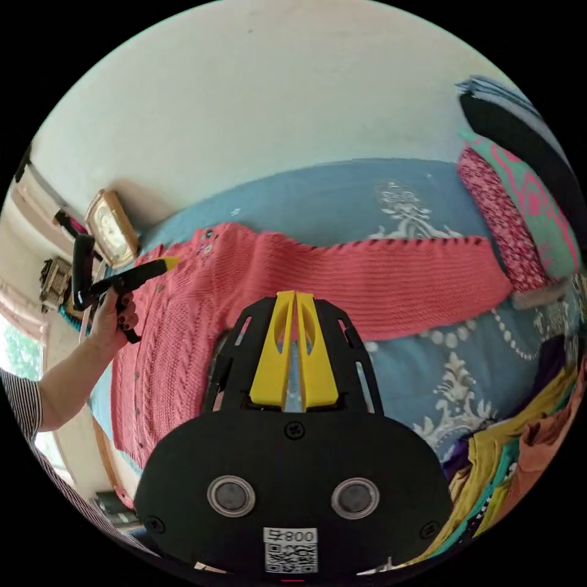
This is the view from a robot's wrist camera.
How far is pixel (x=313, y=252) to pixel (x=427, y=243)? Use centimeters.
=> Approximately 18.7 cm
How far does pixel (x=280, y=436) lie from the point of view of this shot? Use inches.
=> Approximately 1.7 in
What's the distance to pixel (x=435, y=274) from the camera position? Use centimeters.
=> Approximately 19.4 cm
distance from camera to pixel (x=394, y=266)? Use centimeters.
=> Approximately 22.2 cm
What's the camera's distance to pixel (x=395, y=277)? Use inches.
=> Approximately 8.6 in
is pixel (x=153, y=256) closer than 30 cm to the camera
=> No
